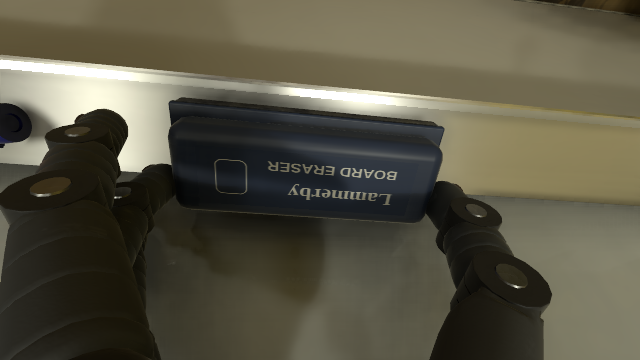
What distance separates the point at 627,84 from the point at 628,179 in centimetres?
33.9

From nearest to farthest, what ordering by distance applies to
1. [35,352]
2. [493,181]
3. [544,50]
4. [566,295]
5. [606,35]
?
1. [35,352]
2. [566,295]
3. [493,181]
4. [544,50]
5. [606,35]

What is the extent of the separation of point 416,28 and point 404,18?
0.175 feet

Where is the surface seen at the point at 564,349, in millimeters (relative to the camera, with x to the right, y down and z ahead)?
(106, 73, 127)

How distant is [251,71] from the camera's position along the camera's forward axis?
0.306 m

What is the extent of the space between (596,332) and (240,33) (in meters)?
0.424

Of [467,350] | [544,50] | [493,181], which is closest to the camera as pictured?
[467,350]

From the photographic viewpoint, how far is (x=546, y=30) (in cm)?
57.9

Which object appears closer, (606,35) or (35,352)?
(35,352)

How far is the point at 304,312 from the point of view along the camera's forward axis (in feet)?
0.415

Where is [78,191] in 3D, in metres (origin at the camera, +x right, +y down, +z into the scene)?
(-0.053, 0.003, 0.065)

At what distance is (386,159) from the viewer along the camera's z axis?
4.75 inches

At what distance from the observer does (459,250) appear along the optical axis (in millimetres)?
103

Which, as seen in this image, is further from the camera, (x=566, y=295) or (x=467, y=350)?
(x=566, y=295)

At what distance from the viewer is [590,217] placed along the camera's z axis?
0.190 metres

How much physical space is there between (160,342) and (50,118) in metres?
0.126

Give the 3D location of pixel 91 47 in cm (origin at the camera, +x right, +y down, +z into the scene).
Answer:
(-23.6, -13.7, 30.4)

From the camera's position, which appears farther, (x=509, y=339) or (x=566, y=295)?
(x=566, y=295)

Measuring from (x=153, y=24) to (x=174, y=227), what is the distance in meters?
0.339

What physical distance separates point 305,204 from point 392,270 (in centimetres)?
5.7

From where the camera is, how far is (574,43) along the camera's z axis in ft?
1.744

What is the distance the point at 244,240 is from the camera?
149 millimetres

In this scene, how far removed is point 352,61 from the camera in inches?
13.98
